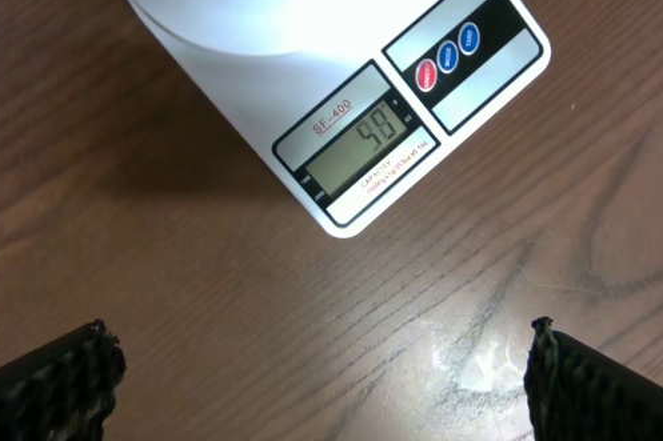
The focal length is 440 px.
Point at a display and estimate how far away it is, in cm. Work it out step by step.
Position in the image: (375, 132)
Endpoints: (317, 181), (395, 115)
Span in pixels = sqrt((395 - 317)**2 + (181 - 115)**2) = 102 px
Physical span ~ 5.1 cm
Depth = focal length * physical span / span in pixels = 440 * 5.1 / 102 = 22.0 cm
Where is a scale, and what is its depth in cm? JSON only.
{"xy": [358, 59], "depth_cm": 21.3}
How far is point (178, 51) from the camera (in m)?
0.21
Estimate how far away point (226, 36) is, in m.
0.20
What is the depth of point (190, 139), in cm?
23.3
